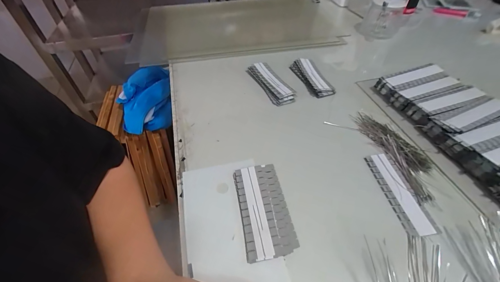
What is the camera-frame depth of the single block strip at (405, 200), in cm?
33.2
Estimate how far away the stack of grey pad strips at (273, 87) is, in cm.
50.5
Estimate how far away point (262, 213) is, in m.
0.311
